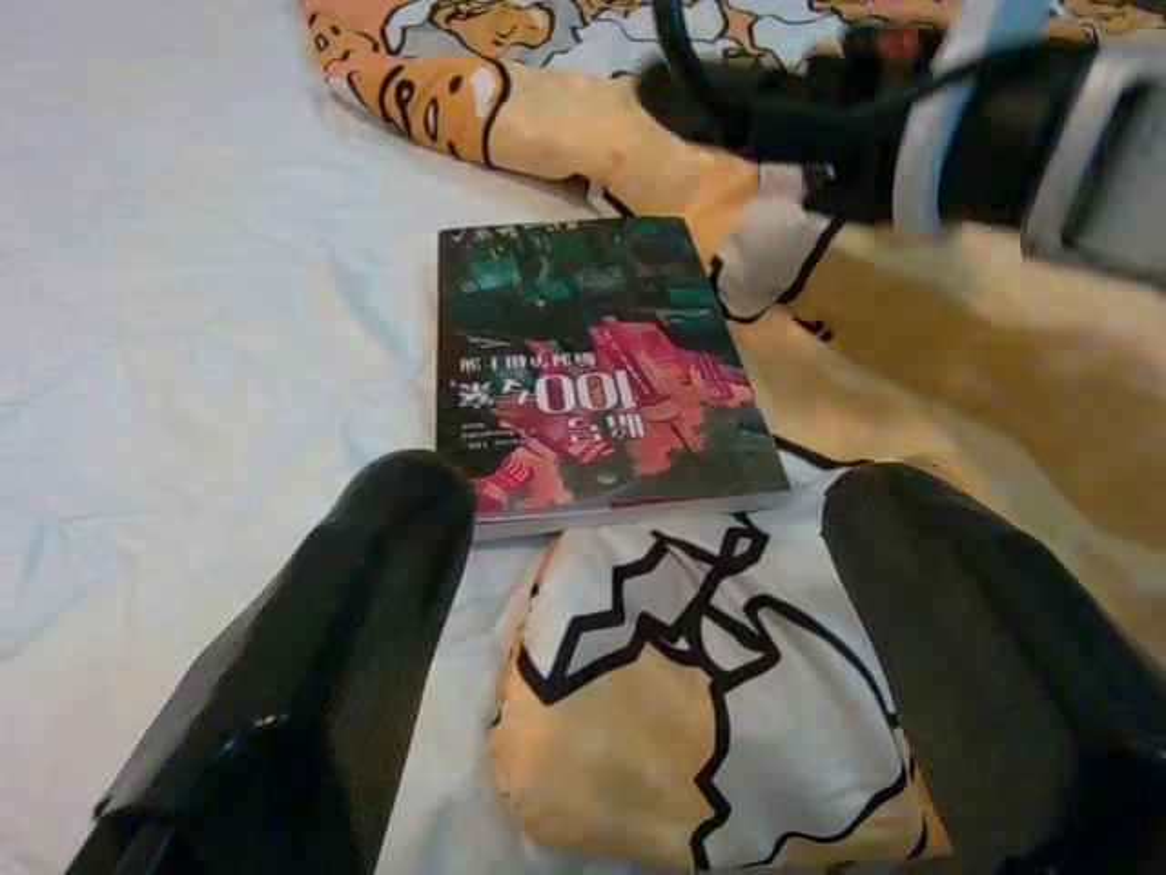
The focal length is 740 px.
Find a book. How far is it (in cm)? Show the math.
Pixel: (596, 405)
Edges: (438, 387), (737, 355)
Apparent span = sqrt((737 - 438)^2 + (387 - 355)^2) = 301 px
Actual span: about 13.5 cm
Depth = focal length * actual span / apparent span = 740 * 13.5 / 301 = 33.2 cm
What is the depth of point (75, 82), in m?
0.542
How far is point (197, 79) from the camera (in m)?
0.552
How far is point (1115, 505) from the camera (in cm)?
28.8
